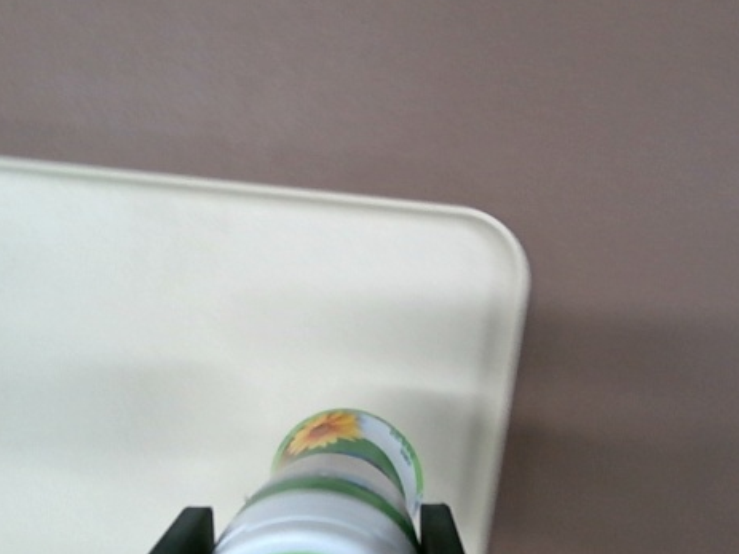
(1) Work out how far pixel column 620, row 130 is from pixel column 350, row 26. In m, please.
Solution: 0.137
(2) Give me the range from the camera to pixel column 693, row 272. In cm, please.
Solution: 30.4
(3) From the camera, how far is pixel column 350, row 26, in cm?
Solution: 29.8
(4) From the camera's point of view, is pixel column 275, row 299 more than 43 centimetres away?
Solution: No.
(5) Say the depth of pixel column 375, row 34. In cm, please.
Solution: 29.7
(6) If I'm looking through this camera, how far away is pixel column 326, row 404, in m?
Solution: 0.316
